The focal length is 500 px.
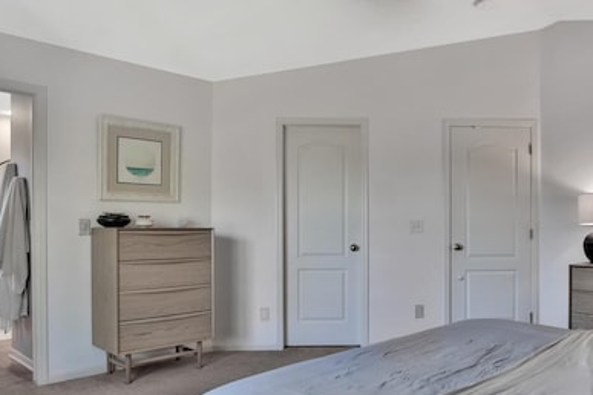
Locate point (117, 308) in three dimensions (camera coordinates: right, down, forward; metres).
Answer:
(-1.12, 0.72, 3.37)

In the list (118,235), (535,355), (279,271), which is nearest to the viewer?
(535,355)

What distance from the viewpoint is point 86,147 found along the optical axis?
3.79 meters

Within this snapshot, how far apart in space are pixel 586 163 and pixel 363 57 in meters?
1.96

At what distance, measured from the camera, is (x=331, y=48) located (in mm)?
4006

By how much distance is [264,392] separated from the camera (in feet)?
4.10

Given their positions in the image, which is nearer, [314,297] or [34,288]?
[34,288]

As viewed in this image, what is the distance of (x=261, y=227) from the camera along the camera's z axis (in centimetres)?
425

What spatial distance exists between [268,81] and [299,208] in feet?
3.57

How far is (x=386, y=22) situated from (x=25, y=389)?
3.44 metres

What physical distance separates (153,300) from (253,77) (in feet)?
6.53

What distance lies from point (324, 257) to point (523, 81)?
7.14ft

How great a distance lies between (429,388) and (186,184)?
3307 millimetres

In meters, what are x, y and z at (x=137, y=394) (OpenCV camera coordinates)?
(-0.96, 1.22, 3.19)

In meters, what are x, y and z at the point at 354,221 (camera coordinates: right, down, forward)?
(0.50, 0.20, 4.19)

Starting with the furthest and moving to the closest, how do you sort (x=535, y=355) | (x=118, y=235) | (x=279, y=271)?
(x=279, y=271), (x=118, y=235), (x=535, y=355)

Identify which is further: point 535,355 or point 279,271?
point 279,271

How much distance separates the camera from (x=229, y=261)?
430 centimetres

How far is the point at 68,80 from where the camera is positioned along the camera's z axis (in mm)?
3739

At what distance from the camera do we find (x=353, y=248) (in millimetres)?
4171

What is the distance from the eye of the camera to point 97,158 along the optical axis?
3.84 m

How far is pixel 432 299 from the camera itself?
13.0ft
